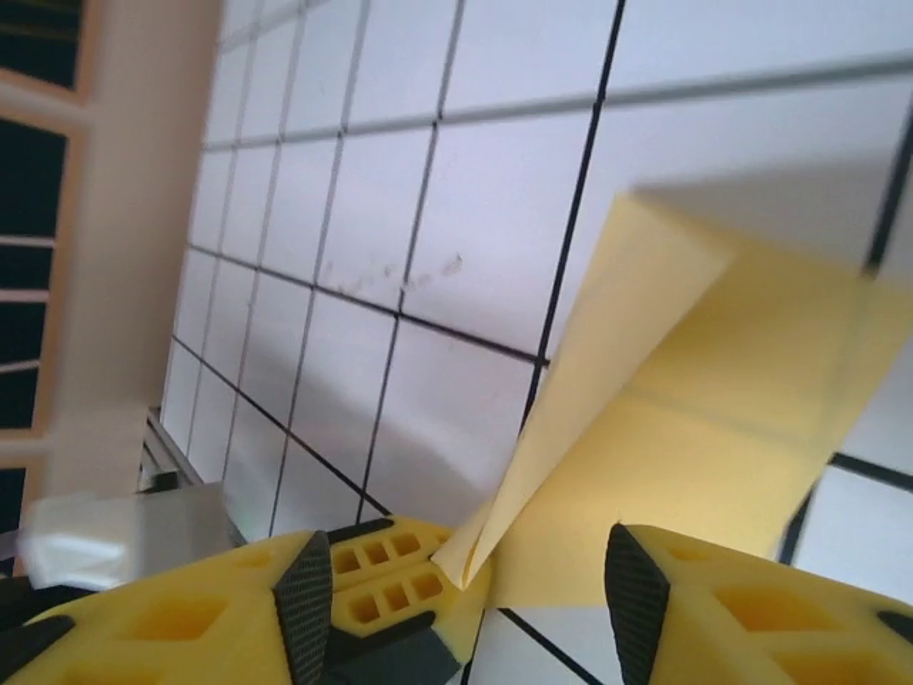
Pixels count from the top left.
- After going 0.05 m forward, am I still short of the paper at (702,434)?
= Yes.
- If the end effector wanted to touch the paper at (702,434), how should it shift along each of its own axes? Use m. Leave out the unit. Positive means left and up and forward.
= [-0.073, -0.027, 0.074]
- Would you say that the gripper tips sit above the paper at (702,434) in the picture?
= No.
